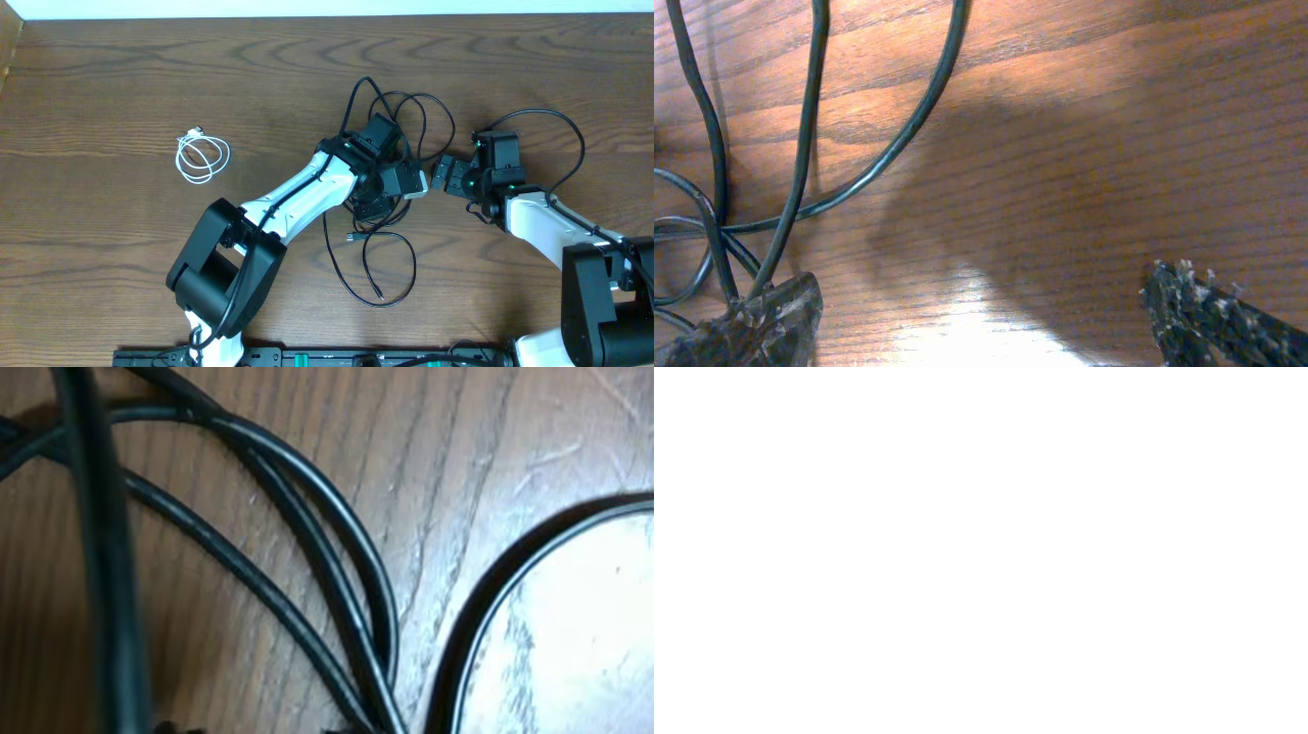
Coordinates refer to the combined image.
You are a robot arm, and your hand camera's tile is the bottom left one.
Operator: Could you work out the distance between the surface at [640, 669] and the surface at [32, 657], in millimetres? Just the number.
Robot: 144
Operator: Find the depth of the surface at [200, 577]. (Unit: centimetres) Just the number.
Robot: 13.4
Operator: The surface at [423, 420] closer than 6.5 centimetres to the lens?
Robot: no
